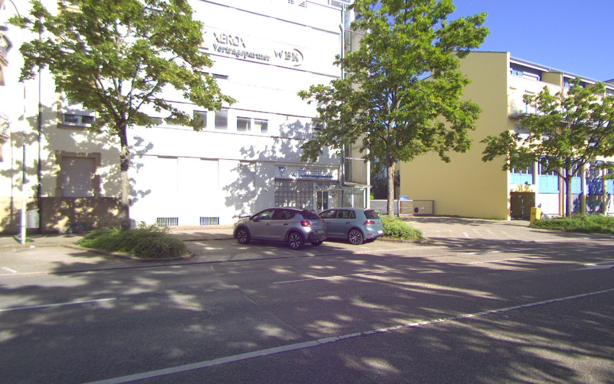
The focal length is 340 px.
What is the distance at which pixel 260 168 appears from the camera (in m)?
20.9

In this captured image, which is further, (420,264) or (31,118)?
(31,118)

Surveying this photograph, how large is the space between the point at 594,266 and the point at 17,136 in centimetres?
2193

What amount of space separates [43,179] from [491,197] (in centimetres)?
3364

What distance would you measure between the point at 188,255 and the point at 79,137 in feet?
35.4

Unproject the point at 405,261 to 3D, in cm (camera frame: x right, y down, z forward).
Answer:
(275, 187, 950)

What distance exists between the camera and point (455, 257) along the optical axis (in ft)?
33.1

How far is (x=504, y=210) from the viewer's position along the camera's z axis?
30803 mm

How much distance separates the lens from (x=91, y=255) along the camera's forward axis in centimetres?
1005

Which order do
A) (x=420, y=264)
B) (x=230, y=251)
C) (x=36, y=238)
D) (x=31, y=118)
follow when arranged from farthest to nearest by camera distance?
(x=31, y=118) → (x=36, y=238) → (x=230, y=251) → (x=420, y=264)

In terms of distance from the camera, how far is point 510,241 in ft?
49.5

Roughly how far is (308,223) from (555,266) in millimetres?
7301

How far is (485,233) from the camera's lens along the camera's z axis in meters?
18.0

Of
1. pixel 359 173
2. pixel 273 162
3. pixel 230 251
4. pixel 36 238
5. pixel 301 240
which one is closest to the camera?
pixel 230 251

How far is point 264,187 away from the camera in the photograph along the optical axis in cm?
2097

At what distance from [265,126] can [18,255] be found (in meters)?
13.9

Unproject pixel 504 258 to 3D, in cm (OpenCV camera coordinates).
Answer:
(569, 185, 988)

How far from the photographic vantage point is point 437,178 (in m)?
37.7

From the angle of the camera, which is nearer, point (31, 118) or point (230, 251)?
point (230, 251)

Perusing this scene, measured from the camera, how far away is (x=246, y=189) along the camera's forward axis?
20.6m

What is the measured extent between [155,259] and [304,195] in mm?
13512

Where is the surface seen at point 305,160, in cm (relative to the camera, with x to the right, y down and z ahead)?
(-10, -195, 2217)

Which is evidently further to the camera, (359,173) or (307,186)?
(359,173)
